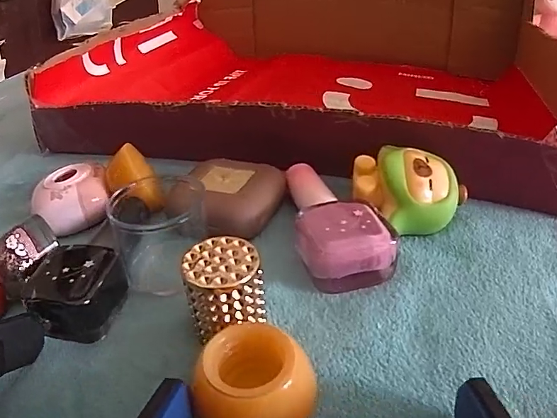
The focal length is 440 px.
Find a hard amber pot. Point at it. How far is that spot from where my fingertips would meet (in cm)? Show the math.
Where the fingertips would meet: pixel (326, 390), depth ≈ 12.9 cm
Hard amber pot: pixel (252, 385), depth ≈ 11.8 cm
Ahead = object depth − fingertip depth = 11.8 − 12.9 = -1.1 cm
Right of the fingertips ≈ -2.1 cm
Down from the fingertips ≈ -0.4 cm
Distance = √(ahead² + right² + down²) = √((-1.1)² + (-2.1)² + (-0.4)²) = 2.4 cm
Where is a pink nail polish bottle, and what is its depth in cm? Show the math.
Position in the image: (343, 241)
Opposite edges: (295, 231), (382, 219)
Apparent size = √((382 − 295)² + (231 − 219)²) = 88 px
Actual size ≈ 3.4 cm
Depth = focal length × actual size / apparent size = 440 × 3.4 / 88 = 17.0 cm
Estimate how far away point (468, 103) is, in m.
0.34
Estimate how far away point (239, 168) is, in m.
0.20
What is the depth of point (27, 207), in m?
0.21
